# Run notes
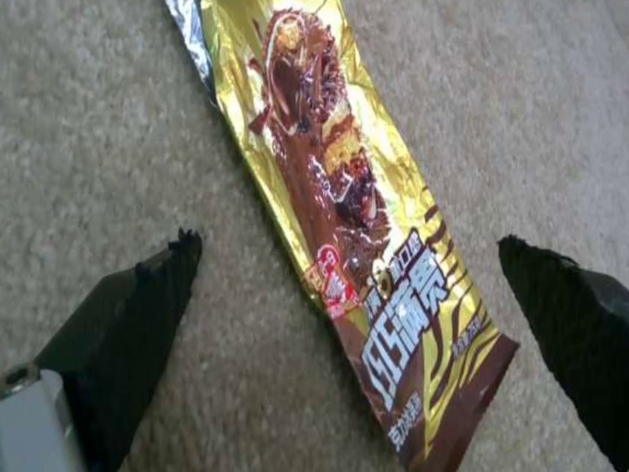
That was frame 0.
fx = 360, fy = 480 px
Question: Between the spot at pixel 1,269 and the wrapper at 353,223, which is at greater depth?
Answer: Farther: the wrapper at 353,223

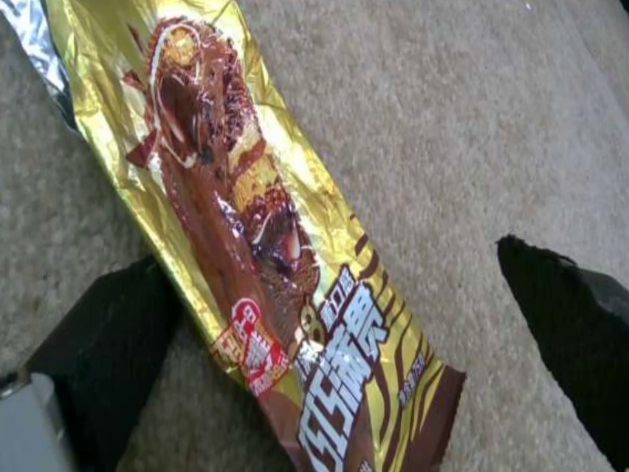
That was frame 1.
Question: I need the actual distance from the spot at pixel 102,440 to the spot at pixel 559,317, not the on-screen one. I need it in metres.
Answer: Best guess: 0.111m.

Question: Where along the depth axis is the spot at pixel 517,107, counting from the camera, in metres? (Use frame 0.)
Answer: I'd estimate 0.236m.

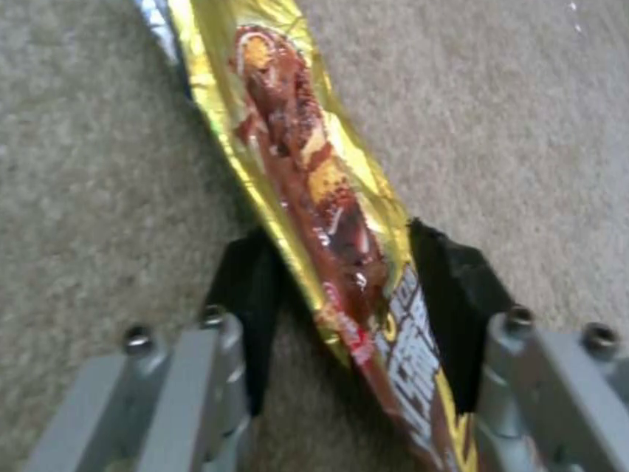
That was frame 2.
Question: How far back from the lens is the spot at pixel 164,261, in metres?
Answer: I'd say 0.123m.

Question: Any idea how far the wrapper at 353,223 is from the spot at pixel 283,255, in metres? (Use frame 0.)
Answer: It's about 0.029m.

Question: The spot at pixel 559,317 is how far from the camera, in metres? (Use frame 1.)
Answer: Roughly 0.092m.

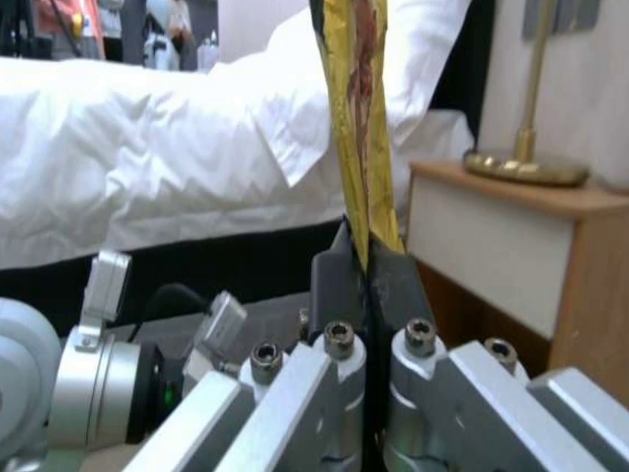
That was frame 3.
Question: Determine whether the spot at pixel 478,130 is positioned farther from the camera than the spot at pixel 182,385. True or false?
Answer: True

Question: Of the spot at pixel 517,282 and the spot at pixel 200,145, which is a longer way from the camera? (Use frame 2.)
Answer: My answer is the spot at pixel 517,282.

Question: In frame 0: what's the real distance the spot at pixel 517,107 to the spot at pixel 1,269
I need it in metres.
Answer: I get 0.267m.

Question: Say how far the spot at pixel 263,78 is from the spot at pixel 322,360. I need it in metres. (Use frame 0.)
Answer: Approximately 0.077m.

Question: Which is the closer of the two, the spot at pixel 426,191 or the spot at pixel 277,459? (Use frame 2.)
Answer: The spot at pixel 277,459 is nearer the lens.

